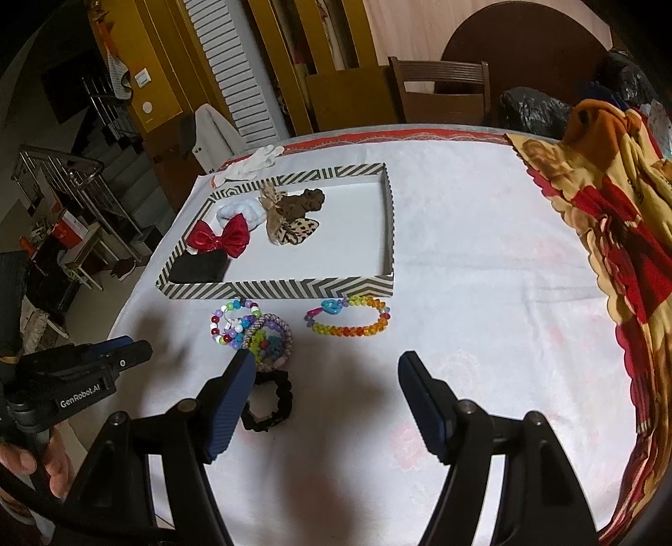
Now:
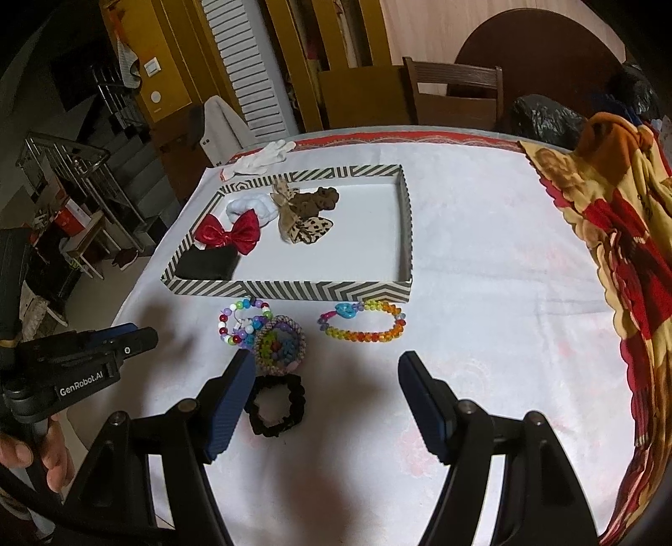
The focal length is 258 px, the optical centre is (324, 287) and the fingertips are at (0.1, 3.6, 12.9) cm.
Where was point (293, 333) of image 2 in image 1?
[280, 330]
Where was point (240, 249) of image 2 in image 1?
[230, 253]
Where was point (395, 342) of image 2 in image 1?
[379, 336]
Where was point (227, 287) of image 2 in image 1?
[217, 289]
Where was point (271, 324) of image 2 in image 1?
[259, 323]
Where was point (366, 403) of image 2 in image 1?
[354, 397]
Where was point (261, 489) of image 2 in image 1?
[261, 488]
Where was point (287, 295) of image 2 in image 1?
[274, 294]
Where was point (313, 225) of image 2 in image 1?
[299, 226]
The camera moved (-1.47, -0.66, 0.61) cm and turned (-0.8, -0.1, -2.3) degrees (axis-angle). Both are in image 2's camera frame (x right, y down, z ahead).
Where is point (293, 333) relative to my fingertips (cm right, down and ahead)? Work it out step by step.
Same point in image 1: (280, 330)
Lens distortion: small
With the camera's turn undone = (280, 330) rotated by (0.8, 0.1, 2.3) degrees = (279, 325)
Shift in x = 279 - 293 = -14 px
Pixels from centre = 279 - 324 = -45 px
Depth = (focal length * move right - pixels from centre * move ahead) / shift = (258 * (-1.47) - (-45) * 0.61) / (-14) = (-379.26 - (-27.45)) / (-14) = -351.81 / (-14) = 25.1 cm
Right of the camera ~ -3.1 cm
Down from the camera ~ 4.6 cm
From the fingertips = (right, down, depth) - fingertips = (-3.1, 4.6, 25.1) - (0.1, 3.6, 12.9) = (-3.2, 1.0, 12.2) cm
Between the fingers? no
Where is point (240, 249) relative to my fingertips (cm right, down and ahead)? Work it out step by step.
Same point in image 1: (230, 253)
Lens distortion: small
With the camera's turn undone = (230, 253) rotated by (0.8, 0.1, 2.3) degrees = (232, 246)
Shift in x = 232 - 240 = -8 px, too small to triangulate
Depth ~ 34.5 cm
Right of the camera ~ -11.7 cm
Down from the camera ~ -5.3 cm
From the fingertips = (right, down, depth) - fingertips = (-11.7, -5.3, 34.5) - (0.1, 3.6, 12.9) = (-11.8, -8.9, 21.6) cm
Between the fingers? no
